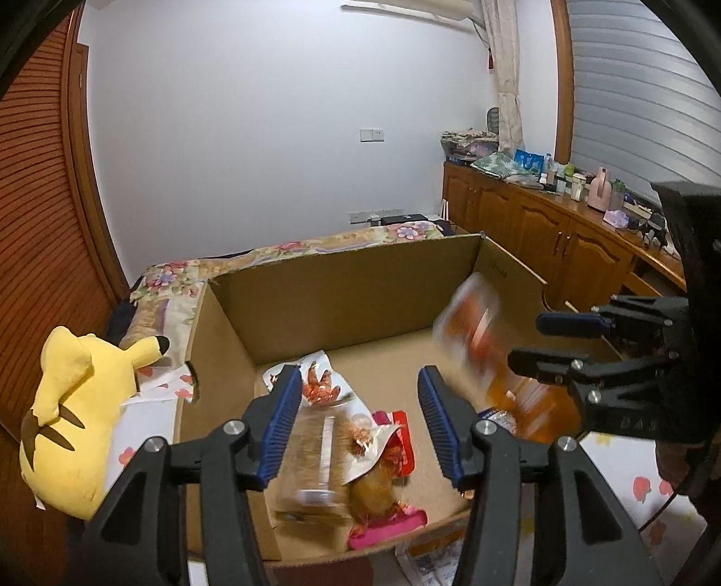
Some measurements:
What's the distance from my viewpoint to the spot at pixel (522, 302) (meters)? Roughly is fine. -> Estimated at 0.25 meters.
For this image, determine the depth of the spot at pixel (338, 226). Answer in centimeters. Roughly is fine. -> Roughly 204 centimeters.
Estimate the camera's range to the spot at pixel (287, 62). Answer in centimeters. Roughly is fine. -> Close to 128 centimeters.
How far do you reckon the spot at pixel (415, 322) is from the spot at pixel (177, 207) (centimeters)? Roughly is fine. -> 187 centimeters or so.
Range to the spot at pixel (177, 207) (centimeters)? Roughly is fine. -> The camera is 156 centimeters from the spot at pixel (177, 207).
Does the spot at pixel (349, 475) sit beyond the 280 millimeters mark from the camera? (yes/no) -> No.
